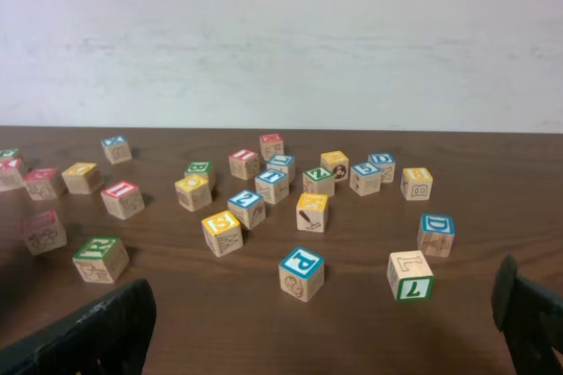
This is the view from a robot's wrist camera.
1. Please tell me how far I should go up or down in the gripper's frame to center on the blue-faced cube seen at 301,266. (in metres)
0.110 metres down
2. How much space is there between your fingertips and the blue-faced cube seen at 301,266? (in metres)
0.197 metres
